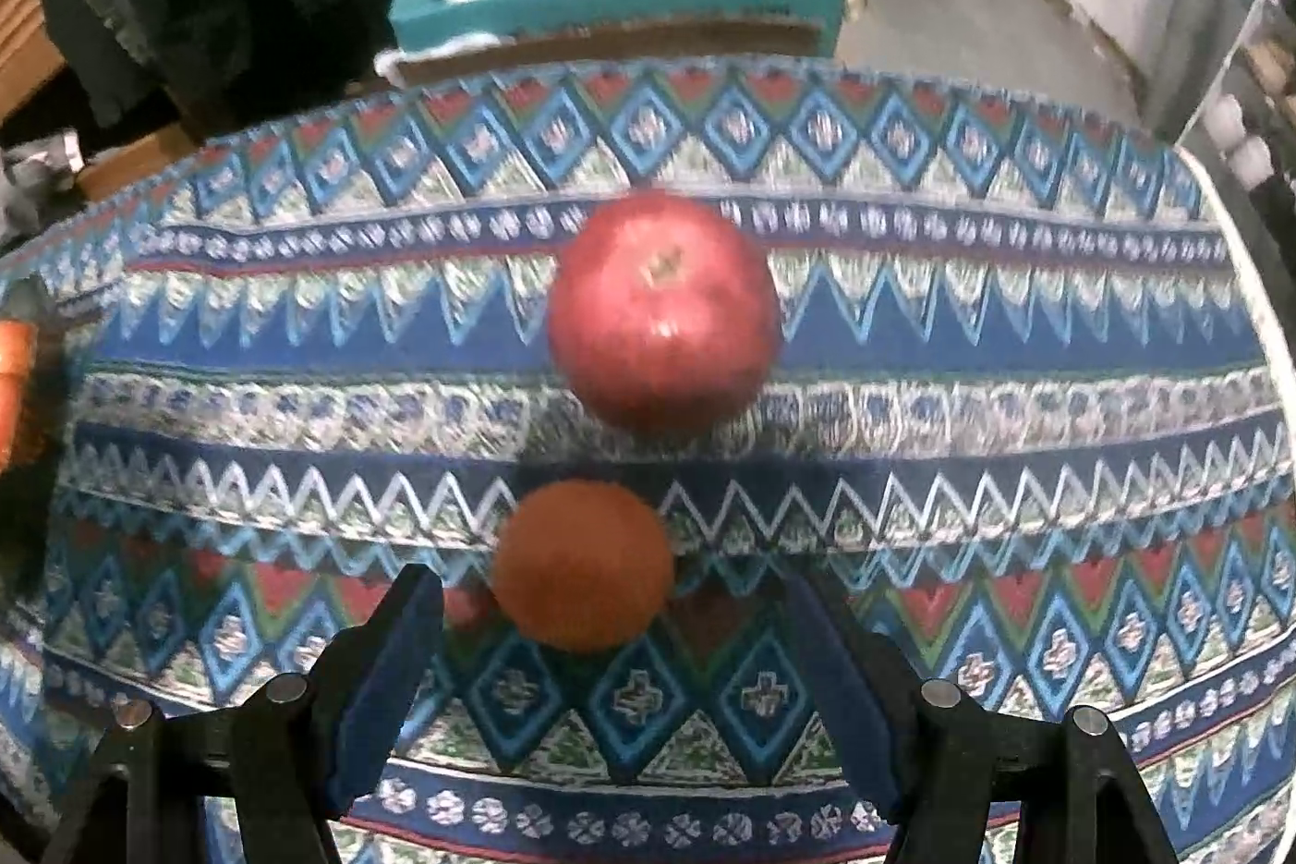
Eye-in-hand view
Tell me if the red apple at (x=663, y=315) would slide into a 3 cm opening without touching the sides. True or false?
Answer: False.
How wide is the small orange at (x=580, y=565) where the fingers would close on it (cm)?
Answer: I'd say 4.5 cm.
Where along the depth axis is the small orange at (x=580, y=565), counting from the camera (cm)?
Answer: I'd estimate 13.0 cm.
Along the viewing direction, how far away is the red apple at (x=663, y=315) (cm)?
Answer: About 13.4 cm from the camera.
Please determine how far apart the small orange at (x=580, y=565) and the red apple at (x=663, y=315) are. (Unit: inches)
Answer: Just about 2.4 in.
